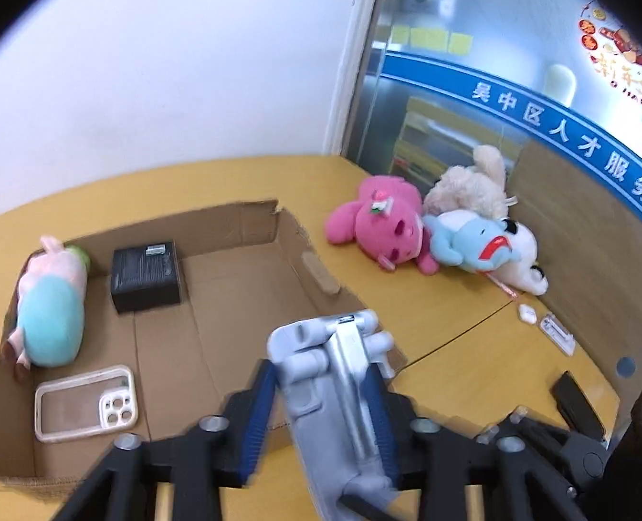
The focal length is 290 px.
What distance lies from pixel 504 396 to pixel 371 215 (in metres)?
0.37

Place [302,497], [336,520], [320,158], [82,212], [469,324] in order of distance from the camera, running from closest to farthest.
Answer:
1. [336,520]
2. [302,497]
3. [469,324]
4. [82,212]
5. [320,158]

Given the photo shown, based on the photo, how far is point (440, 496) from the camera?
1.77 inches

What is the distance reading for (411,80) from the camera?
0.77m

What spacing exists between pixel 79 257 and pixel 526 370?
0.72 meters

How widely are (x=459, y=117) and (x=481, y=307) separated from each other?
1.717 ft

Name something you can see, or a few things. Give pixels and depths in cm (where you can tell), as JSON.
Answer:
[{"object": "pale blue-grey folding phone stand", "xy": [342, 404], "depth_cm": 11.1}, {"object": "open cardboard box", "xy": [242, 232], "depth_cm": 48.4}, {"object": "black box", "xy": [146, 275], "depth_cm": 34.0}, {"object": "clear phone case", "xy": [87, 404]}, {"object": "plush pig", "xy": [51, 309]}]

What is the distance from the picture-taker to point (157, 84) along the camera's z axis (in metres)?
0.59

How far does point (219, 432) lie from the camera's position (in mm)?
67

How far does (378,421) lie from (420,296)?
0.43 meters

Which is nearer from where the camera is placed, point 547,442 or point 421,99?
point 547,442

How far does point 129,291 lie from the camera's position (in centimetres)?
31.7

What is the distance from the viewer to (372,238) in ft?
1.65

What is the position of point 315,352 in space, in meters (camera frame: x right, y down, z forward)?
(-0.002, 0.039, 0.119)

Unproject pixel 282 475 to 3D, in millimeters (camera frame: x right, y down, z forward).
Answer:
(-38, 209, 230)

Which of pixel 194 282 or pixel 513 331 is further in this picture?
pixel 513 331

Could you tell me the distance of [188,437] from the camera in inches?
2.47

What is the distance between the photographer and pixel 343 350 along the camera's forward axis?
0.390 feet
